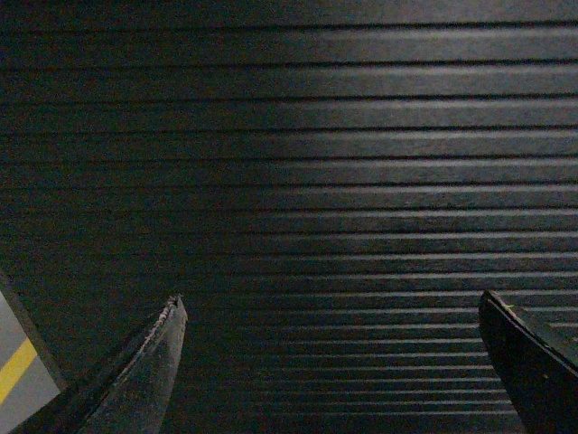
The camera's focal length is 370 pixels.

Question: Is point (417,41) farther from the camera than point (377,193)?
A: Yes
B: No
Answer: B

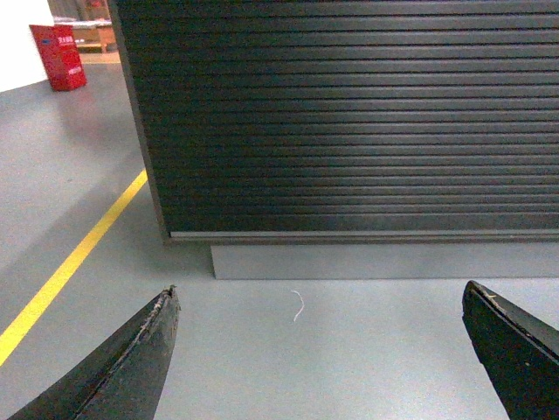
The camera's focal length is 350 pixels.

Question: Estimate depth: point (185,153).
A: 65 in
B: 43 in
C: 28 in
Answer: C

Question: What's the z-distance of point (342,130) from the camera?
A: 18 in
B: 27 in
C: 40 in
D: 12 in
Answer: B

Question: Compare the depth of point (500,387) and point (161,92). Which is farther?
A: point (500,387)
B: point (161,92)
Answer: B

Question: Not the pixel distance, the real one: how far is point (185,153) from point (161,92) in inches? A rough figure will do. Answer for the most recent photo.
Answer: 5 in.

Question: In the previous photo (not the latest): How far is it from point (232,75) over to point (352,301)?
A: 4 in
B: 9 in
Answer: B

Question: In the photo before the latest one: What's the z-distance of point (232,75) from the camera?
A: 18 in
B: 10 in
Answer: B

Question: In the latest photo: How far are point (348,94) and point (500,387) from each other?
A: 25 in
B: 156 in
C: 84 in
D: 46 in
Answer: A

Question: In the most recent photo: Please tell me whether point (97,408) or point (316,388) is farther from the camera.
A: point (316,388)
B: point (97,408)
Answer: A

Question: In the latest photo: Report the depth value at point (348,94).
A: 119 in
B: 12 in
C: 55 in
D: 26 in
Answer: D

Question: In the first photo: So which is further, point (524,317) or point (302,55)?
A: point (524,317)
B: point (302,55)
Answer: B

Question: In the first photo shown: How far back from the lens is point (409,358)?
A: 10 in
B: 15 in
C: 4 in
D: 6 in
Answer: B

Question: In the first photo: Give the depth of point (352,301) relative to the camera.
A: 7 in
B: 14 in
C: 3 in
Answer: B

